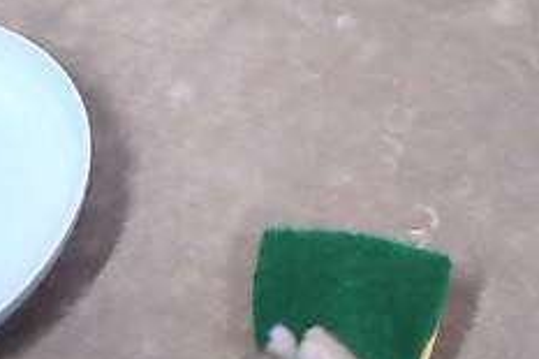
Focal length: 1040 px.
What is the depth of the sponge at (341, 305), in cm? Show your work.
Physical size ≈ 6.4 cm
Endpoints: (253, 280), (438, 333)
Apparent size = √((438 - 253)² + (333 - 280)²) = 192 px
Distance from the camera = focal length × physical size / apparent size = 1040 × 6.4 / 192 = 34.7 cm
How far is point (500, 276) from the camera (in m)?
0.386
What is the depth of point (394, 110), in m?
0.444
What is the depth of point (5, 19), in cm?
49.7
